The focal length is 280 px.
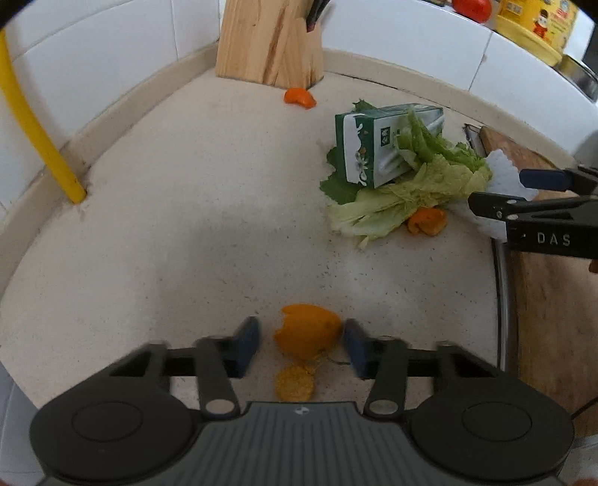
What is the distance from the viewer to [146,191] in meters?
0.22

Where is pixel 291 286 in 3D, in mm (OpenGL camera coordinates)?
(-6, -18, -188)

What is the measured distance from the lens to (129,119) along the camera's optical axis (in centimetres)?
27.5

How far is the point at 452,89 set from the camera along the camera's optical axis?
0.34 meters

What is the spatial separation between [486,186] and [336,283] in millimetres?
164

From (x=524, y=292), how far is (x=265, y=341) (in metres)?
0.21

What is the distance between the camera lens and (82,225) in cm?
20.0

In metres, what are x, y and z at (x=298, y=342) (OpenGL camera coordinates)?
(-0.001, -0.047, -0.154)

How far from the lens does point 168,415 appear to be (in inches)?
2.07

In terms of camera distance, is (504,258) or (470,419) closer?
(470,419)

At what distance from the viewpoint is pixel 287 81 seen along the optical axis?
1.078 ft

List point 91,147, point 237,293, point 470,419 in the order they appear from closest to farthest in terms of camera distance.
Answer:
1. point 470,419
2. point 237,293
3. point 91,147

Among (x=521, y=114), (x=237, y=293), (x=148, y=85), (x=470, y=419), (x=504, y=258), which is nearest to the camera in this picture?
(x=470, y=419)

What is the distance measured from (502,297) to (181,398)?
251 millimetres

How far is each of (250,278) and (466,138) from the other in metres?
0.35

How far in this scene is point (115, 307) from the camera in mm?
167

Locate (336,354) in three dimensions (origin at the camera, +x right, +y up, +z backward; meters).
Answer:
(0.022, -0.059, -0.165)

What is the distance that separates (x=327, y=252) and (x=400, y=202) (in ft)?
0.25

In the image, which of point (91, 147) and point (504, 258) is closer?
point (504, 258)

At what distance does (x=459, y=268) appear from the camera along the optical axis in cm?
20.6

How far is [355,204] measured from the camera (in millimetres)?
207

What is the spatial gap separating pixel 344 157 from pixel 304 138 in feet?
0.29

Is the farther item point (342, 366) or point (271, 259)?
point (271, 259)
